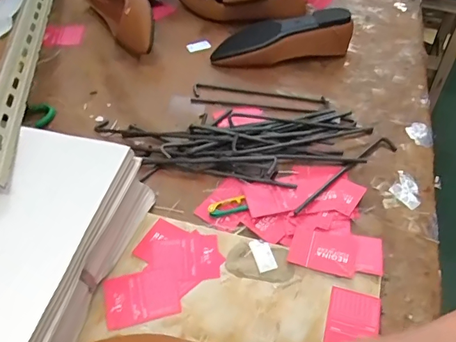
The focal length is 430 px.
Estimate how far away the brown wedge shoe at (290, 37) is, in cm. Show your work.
Edges: (215, 48), (353, 29)
Physical size across the view ≈ 23.8 cm
Size in the image = √((353 − 215)² + (48 − 29)²) = 139 px
Distance from the camera = focal length × physical size ÷ size in the image = 430 × 23.8 ÷ 139 = 73.6 cm
